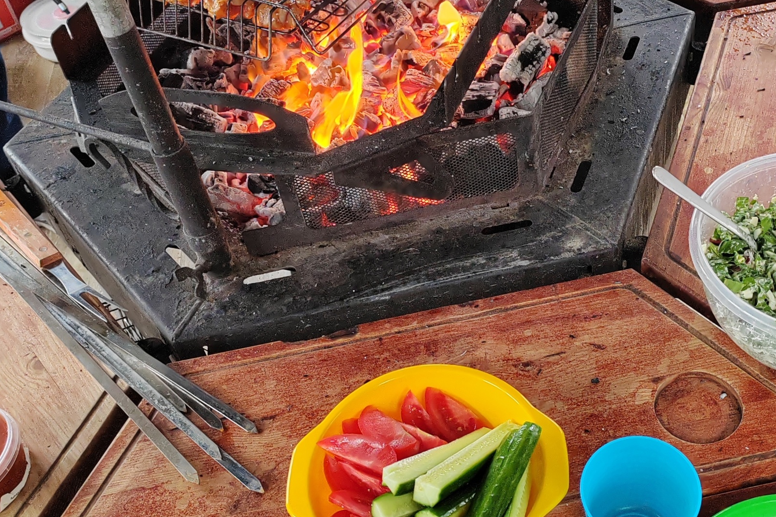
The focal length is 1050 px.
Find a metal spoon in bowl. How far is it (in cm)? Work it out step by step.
Location: (703, 205)
Endpoints: (653, 169), (755, 245)
Size in the image = √((755 − 653)² + (245 − 169)²) = 127 px
Physical size ≈ 10.1 cm
Distance from the camera = focal length × physical size / size in the image = 1050 × 10.1 / 127 = 83.5 cm
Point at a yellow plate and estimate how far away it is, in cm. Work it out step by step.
Location: (390, 402)
Endpoints: (286, 486), (562, 433)
Size in the image = √((562 − 286)² + (486 − 433)²) = 281 px
Physical size ≈ 20.2 cm
Distance from the camera = focal length × physical size / size in the image = 1050 × 20.2 / 281 = 75.5 cm
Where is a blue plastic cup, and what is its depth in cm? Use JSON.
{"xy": [638, 503], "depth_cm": 76.7}
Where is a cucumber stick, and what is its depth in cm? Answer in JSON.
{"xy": [501, 484], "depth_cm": 70.6}
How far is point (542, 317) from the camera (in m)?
0.924
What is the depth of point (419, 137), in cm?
96.3
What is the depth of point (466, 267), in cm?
100.1
